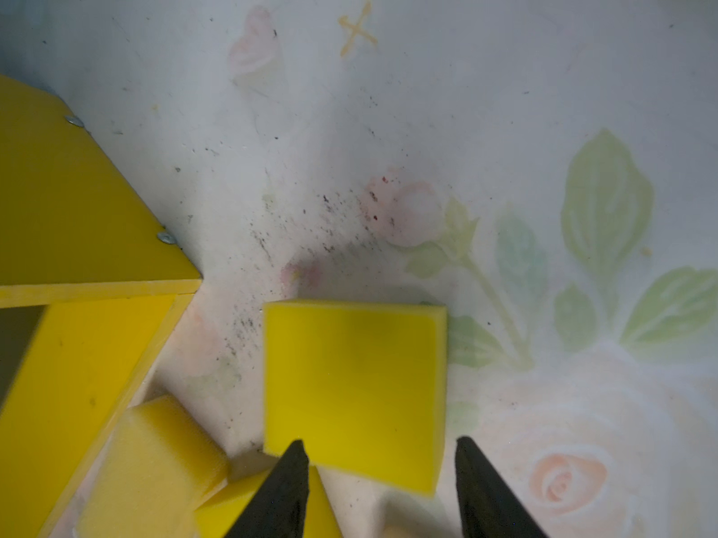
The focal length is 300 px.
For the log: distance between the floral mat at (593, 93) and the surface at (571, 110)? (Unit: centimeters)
0.9 cm
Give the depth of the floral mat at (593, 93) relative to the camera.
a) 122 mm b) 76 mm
a)
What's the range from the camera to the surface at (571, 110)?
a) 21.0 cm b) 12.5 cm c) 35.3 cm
b)
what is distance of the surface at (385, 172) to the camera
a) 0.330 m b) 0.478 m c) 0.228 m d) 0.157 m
d)
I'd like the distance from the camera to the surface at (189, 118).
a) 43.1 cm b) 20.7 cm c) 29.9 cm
b)
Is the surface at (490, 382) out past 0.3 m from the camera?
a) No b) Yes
a)
